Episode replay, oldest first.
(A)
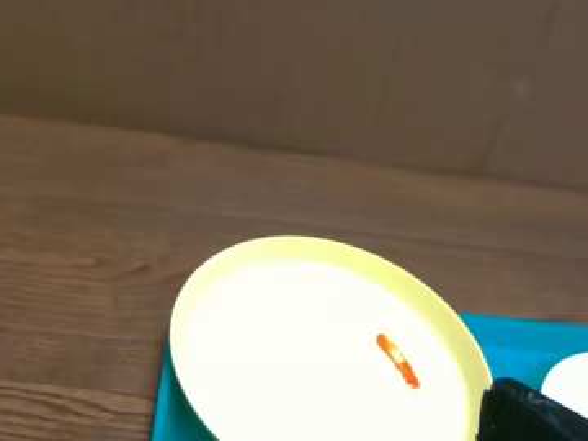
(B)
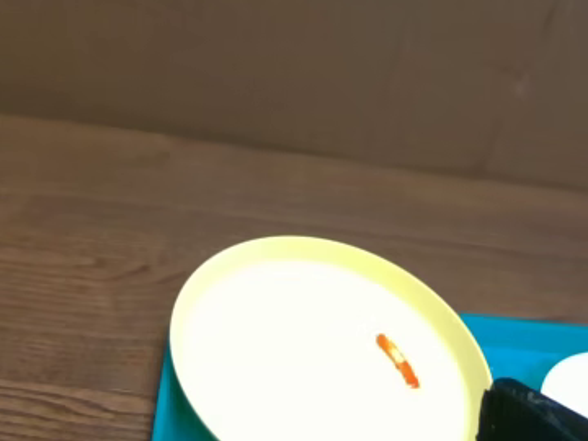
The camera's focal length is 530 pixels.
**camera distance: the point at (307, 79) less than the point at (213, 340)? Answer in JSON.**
{"value": false}

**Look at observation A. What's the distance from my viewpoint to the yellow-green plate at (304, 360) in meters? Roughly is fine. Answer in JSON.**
{"value_m": 0.33}

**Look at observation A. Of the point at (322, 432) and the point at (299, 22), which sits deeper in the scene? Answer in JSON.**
{"value": "point at (299, 22)"}

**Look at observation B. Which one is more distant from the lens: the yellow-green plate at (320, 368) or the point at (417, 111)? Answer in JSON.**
{"value": "point at (417, 111)"}

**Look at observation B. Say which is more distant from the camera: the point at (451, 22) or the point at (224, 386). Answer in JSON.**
{"value": "point at (451, 22)"}

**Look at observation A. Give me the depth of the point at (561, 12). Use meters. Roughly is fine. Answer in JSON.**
{"value_m": 0.57}

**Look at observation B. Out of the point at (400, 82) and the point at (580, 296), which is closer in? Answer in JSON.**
{"value": "point at (580, 296)"}

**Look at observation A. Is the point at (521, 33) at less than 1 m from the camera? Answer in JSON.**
{"value": true}

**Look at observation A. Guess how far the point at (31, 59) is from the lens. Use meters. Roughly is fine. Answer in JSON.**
{"value_m": 0.55}

